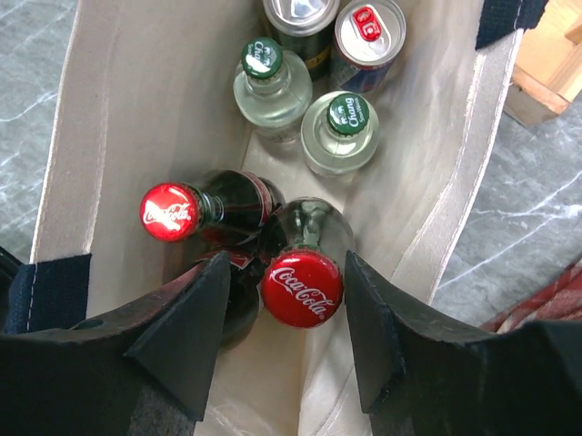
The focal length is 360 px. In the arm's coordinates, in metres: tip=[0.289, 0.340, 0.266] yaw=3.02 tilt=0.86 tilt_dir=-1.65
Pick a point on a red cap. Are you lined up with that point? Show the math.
Red cap: at (302, 281)
Spot straight below the gripper: (285, 260)
Offset right in the picture ≈ 0.008 m
Offset up in the picture ≈ -0.002 m
Picture right, in the arm's axes = (cos(yaw), sin(yaw)) = (cos(3.02), sin(3.02)) = (-0.993, 0.121)
Picture up, in the arm's axes = (-sin(yaw), cos(yaw)) = (-0.121, -0.993)
Move = offset right × picture right + offset up × picture up = 0.008 × (-0.993, 0.121) + (-0.002) × (-0.121, -0.993) = (-0.008, 0.003) m
Goal = tip + move = (0.289, 0.340) + (-0.008, 0.003) = (0.281, 0.343) m
Distance to move = √((-0.008)² + 0.003²) = 0.009 m
Lined up (within 0.02 m)? 0.009 < 0.02, so yes
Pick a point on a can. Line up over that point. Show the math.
Can: at (370, 27)
Spot straight below the gripper: (285, 260)
Offset right in the picture ≈ 0.051 m
Offset up in the picture ≈ 0.153 m
Picture right, in the arm's axes = (cos(yaw), sin(yaw)) = (cos(3.02), sin(3.02)) = (-0.993, 0.121)
Picture up, in the arm's axes = (-sin(yaw), cos(yaw)) = (-0.121, -0.993)
Move = offset right × picture right + offset up × picture up = 0.051 × (-0.993, 0.121) + 0.153 × (-0.121, -0.993) = (-0.069, -0.146) m
Goal = tip + move = (0.289, 0.340) + (-0.069, -0.146) = (0.220, 0.194) m
Distance to move = √((-0.069)² + (-0.146)²) = 0.161 m
Lined up to begin with (within 0.02 m)? 0.161 ≥ 0.02, so no
